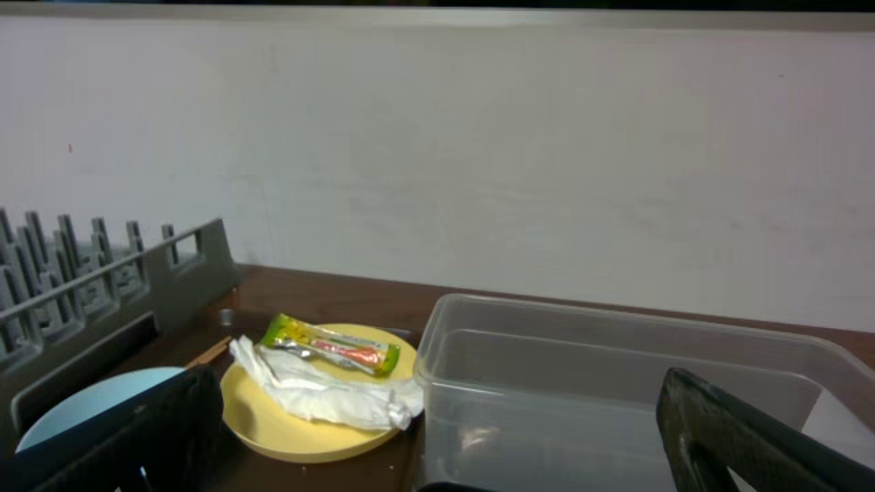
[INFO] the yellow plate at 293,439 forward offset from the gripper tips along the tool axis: 188 mm.
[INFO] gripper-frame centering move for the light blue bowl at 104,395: 258 mm to the left, then 179 mm down.
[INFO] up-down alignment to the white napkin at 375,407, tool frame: 186 mm down.
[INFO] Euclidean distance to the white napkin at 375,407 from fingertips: 268 mm.
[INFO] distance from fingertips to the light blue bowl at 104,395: 367 mm.
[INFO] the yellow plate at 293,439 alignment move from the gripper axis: 115 mm to the left, then 223 mm down.
